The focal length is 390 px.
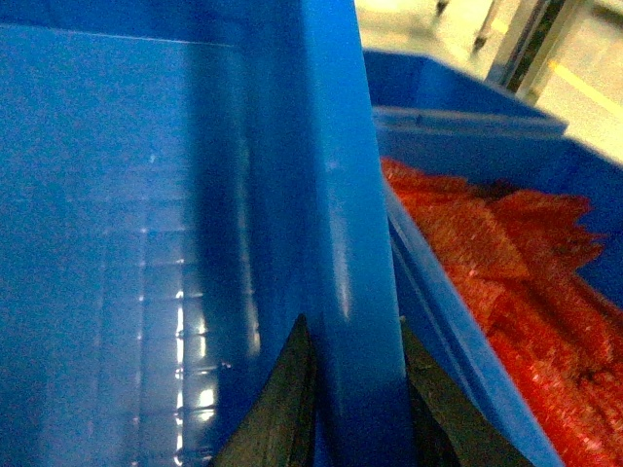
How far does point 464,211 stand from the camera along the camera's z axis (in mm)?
455

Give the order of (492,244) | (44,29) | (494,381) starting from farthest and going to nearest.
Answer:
(492,244), (44,29), (494,381)

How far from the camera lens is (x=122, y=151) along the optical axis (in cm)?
25.5

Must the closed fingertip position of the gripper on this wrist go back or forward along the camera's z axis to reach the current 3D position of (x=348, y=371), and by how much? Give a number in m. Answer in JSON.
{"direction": "back", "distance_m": 0.023}

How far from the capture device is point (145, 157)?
257 millimetres

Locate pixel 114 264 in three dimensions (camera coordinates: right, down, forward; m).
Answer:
(-0.121, 0.014, 0.231)

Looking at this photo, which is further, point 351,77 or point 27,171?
point 27,171

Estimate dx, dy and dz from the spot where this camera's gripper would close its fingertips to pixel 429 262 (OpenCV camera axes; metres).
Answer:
(0.063, -0.009, 0.150)

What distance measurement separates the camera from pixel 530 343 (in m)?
0.348

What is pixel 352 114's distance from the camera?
3.77 inches

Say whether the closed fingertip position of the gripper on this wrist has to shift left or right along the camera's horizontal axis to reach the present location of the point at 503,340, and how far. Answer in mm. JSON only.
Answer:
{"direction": "right", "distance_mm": 156}

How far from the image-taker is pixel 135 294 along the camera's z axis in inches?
8.88

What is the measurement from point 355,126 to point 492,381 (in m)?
0.151

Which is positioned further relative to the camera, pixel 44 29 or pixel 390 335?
pixel 44 29

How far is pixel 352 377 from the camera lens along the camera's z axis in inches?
3.01

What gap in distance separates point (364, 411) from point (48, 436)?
0.626ft

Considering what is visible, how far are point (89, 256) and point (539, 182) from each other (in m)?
0.613

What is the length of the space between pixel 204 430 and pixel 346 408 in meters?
0.155

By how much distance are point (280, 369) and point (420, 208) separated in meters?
0.373

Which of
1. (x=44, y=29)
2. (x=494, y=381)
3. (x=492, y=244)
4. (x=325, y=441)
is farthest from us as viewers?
(x=492, y=244)

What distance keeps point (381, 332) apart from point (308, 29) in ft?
0.264

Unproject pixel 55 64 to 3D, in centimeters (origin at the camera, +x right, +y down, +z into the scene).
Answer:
(-17.4, -11.7, 25.8)

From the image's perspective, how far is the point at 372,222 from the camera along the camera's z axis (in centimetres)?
8.8

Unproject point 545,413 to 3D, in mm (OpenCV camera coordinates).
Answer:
(152, 116, 260)

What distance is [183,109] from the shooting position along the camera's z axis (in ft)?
0.886

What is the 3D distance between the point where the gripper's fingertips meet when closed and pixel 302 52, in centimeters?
7.6

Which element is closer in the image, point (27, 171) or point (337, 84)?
point (337, 84)
